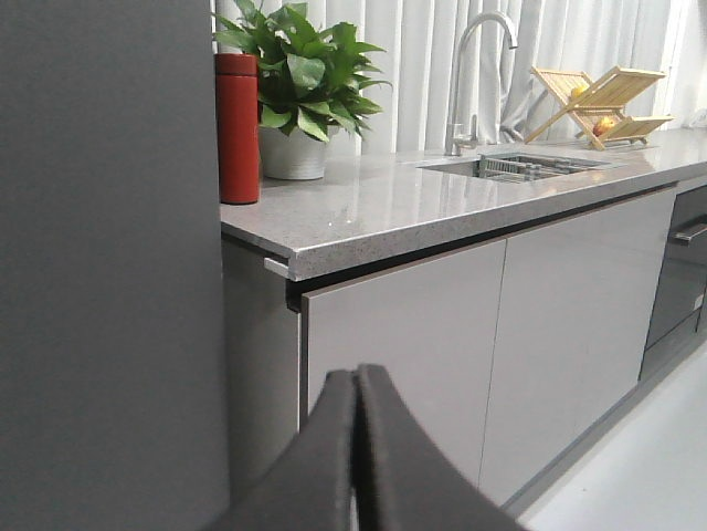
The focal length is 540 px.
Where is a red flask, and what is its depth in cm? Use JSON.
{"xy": [236, 69], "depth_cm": 83.8}
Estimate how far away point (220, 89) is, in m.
0.850
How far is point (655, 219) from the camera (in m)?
1.625
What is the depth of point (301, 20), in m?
1.081
